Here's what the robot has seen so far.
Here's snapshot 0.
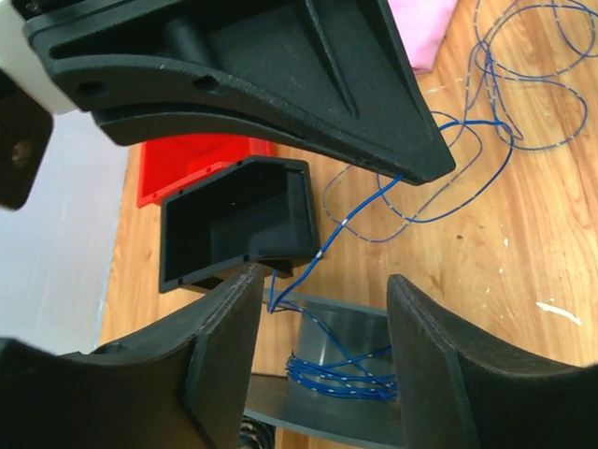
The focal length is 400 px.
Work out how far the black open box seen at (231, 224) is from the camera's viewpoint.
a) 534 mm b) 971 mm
a
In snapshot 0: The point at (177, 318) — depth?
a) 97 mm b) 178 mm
a
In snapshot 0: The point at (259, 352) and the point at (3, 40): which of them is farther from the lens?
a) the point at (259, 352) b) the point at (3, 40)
a
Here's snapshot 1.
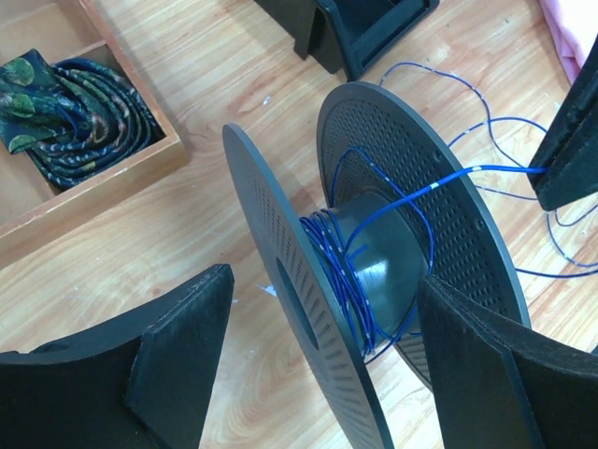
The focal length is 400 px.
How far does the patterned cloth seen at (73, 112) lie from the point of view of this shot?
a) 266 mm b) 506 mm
a
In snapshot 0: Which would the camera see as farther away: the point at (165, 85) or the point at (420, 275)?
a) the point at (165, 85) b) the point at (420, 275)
b
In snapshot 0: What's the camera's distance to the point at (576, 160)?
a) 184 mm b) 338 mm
b
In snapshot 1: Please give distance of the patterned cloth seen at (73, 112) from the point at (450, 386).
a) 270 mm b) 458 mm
a
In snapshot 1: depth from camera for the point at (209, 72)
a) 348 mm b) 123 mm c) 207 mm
a
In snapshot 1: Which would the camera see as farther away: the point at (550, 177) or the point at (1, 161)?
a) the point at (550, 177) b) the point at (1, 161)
b
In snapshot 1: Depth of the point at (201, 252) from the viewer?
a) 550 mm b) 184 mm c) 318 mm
c
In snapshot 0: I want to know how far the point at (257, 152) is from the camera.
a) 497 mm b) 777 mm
a
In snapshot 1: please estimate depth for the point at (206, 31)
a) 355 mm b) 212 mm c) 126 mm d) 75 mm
a
